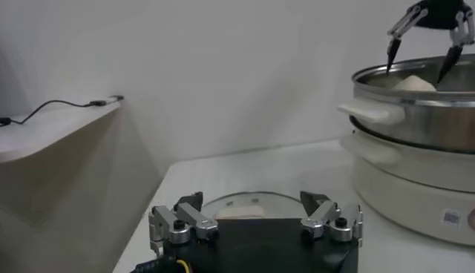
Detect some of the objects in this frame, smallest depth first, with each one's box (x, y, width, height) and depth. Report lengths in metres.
1. stainless steel steamer pot: [339, 54, 136, 100]; 0.282 m
2. white electric cooker: [341, 131, 134, 115]; 0.324 m
3. white shelf: [0, 102, 120, 61]; 0.420 m
4. black cable: [0, 96, 124, 31]; 0.574 m

